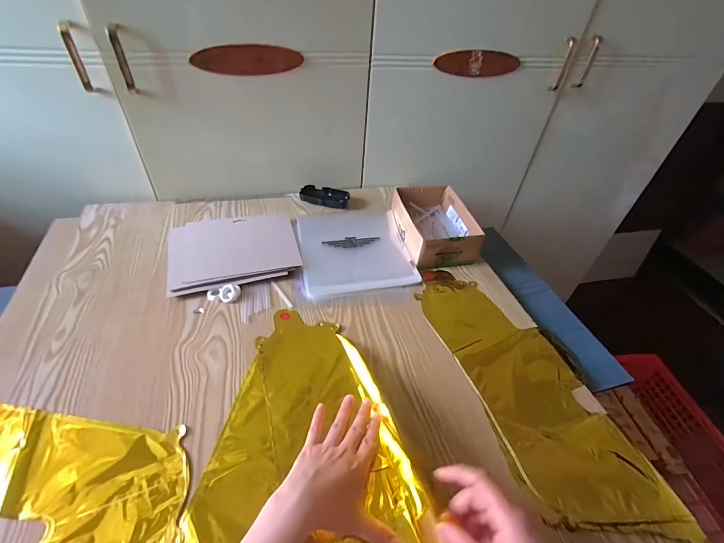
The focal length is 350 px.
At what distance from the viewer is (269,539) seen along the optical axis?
291 mm

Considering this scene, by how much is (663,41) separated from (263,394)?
1444 mm

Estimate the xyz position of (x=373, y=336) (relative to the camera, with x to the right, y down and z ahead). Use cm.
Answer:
(1.8, 10.1, 54.0)

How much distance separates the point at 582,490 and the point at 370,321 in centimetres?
33.3

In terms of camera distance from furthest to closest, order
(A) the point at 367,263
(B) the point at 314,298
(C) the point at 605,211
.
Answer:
(C) the point at 605,211 → (A) the point at 367,263 → (B) the point at 314,298

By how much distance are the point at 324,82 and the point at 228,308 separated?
1.612 ft

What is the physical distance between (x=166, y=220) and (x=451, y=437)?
66.5 cm

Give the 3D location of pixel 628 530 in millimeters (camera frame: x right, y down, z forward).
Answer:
(284, 277, 377)

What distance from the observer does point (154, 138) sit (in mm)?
683

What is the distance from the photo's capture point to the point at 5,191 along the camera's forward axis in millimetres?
828

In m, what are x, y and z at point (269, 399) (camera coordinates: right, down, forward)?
(-0.121, 0.166, 0.455)

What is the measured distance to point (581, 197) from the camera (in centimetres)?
143.2

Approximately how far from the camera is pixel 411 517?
0.37 m

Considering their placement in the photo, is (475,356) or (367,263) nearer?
(475,356)

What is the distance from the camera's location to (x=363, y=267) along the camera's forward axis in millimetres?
653

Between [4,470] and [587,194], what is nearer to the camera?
[4,470]

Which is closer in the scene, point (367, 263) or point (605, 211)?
point (367, 263)

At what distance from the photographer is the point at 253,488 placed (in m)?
0.38

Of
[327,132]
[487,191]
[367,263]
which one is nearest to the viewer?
[367,263]

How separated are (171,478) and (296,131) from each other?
661mm

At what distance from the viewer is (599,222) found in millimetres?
1442

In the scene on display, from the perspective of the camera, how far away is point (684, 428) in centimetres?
81.9

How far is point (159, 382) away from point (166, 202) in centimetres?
44.9
